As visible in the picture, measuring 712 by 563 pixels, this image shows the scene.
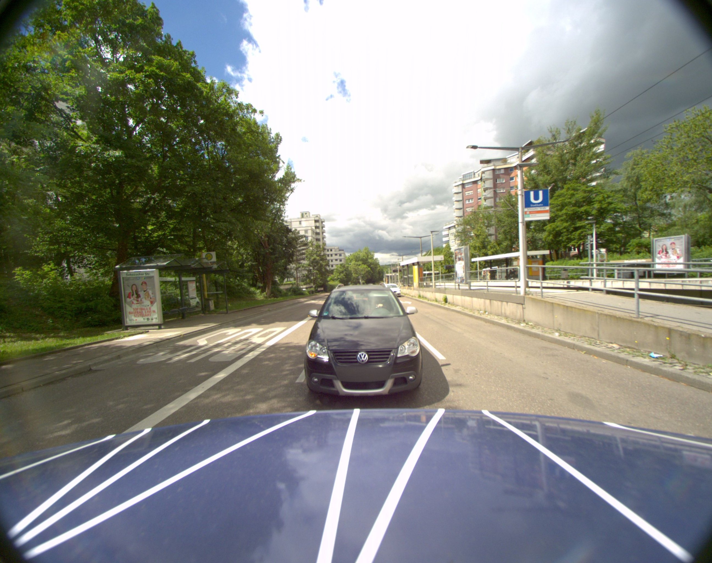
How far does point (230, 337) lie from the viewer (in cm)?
852

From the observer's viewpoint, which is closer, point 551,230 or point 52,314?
point 52,314

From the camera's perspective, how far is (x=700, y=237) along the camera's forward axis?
2780 centimetres

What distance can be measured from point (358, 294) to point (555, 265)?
38.7 m

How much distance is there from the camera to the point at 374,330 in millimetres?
3740

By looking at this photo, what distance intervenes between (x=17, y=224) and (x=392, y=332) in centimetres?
848

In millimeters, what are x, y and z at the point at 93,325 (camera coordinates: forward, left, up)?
(10617, 11212, -1756)

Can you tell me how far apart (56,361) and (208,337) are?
132 inches

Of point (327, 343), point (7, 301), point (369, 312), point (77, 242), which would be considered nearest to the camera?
point (327, 343)

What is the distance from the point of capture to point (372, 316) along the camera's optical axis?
4836 millimetres

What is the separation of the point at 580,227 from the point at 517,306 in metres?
41.9

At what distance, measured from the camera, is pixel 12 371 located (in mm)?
5223

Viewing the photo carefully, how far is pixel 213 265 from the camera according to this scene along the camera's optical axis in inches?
507

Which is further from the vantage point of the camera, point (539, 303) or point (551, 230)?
point (551, 230)

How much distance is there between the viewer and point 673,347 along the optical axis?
3.85 meters

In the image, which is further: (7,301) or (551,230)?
(551,230)

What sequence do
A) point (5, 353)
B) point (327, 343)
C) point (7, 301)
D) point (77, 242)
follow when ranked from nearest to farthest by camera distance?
point (327, 343), point (5, 353), point (7, 301), point (77, 242)

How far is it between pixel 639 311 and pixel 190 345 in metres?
11.5

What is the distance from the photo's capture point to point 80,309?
1094 centimetres

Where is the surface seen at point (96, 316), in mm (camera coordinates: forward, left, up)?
(11720, 12258, -1499)

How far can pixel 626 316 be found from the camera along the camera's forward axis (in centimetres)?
526

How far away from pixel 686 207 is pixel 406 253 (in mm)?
51220

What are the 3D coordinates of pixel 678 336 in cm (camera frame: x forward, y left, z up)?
(398, -511, -82)
